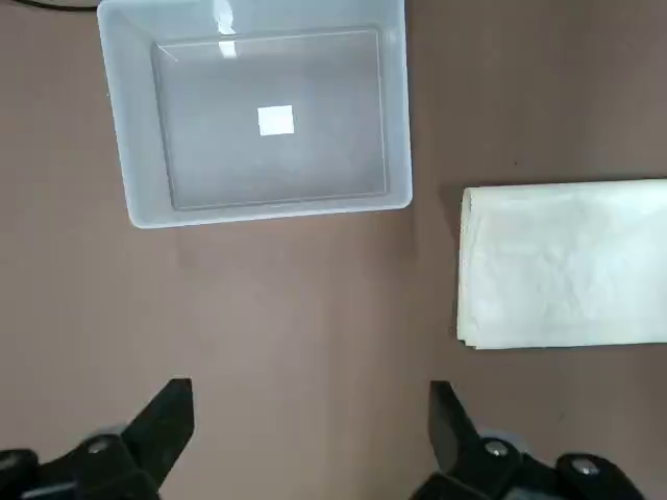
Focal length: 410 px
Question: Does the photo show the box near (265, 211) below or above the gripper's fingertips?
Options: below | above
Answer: above

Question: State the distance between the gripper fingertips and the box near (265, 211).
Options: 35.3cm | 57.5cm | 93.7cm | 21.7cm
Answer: 35.3cm

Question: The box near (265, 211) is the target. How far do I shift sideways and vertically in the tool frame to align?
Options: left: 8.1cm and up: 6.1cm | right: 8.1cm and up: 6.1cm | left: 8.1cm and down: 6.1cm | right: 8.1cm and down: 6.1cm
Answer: left: 8.1cm and up: 6.1cm

